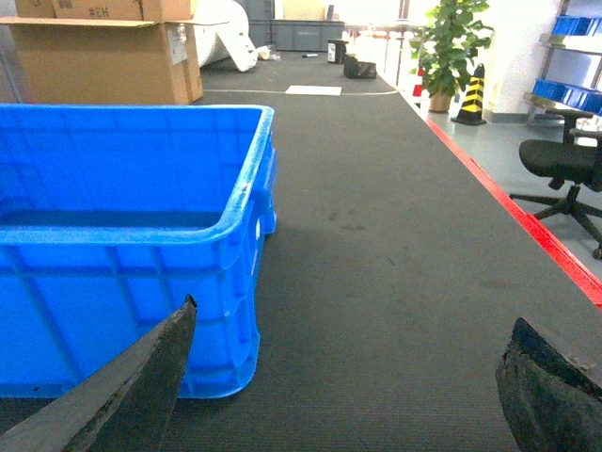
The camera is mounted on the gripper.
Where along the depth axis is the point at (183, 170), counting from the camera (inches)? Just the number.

21.2

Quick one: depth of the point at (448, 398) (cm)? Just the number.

33.1

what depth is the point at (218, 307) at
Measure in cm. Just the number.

27.6

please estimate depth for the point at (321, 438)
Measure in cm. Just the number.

30.1

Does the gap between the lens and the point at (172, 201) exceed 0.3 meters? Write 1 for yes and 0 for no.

1

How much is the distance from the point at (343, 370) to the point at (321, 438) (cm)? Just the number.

6.8

